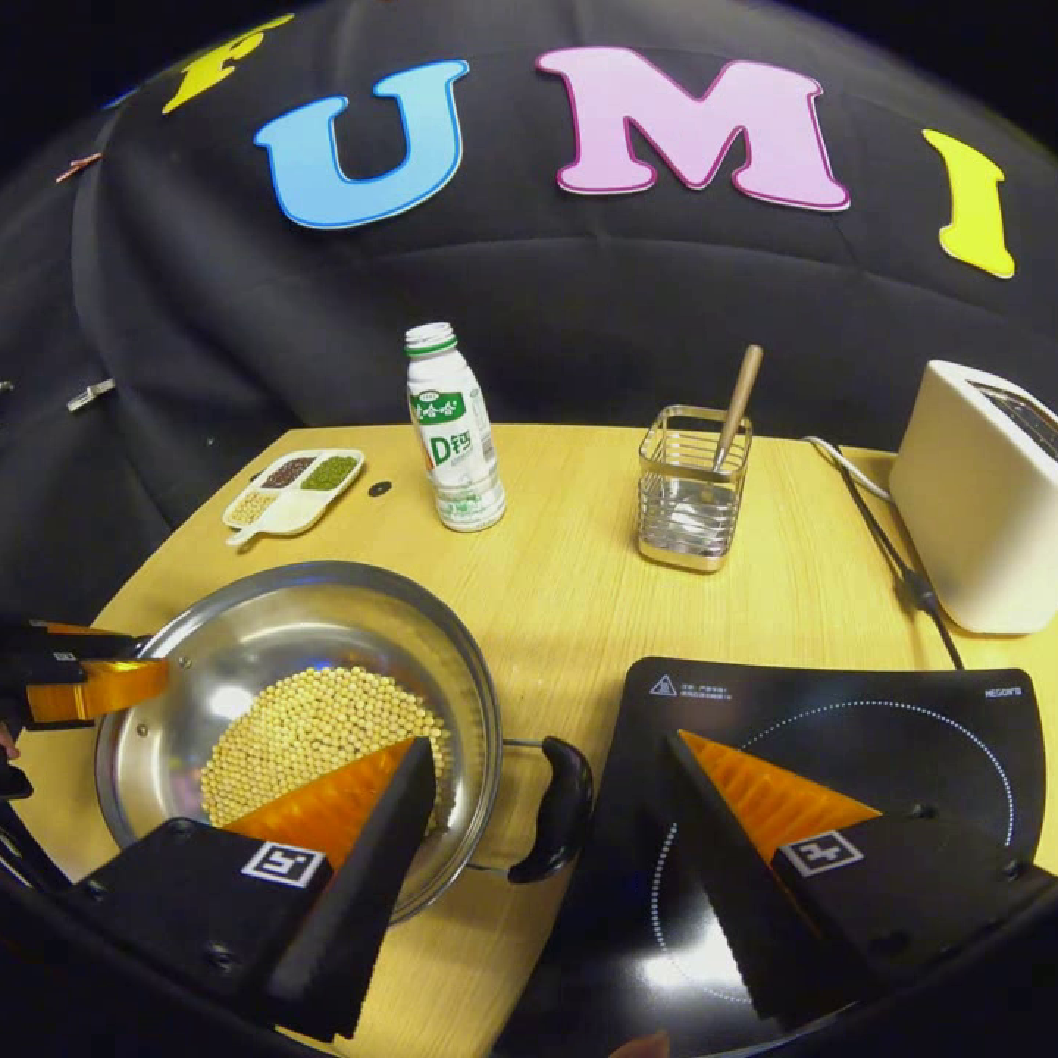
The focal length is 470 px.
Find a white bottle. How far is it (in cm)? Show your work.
Position in the image: (453, 426)
Edge pixels: (417, 436), (488, 417)
Size in the image = sqrt((488 - 417)**2 + (436 - 417)**2) = 73 px
Actual size ~ 6.0 cm
Distance from the camera = focal length * actual size / size in the image = 470 * 6.0 / 73 = 38.6 cm
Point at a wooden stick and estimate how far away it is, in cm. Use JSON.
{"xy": [741, 400], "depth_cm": 35.0}
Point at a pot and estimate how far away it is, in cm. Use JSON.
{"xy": [288, 617], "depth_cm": 27.5}
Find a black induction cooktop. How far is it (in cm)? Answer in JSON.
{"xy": [891, 720], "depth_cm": 18.3}
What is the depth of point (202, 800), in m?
0.195
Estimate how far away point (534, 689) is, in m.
0.294
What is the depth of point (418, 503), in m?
0.481
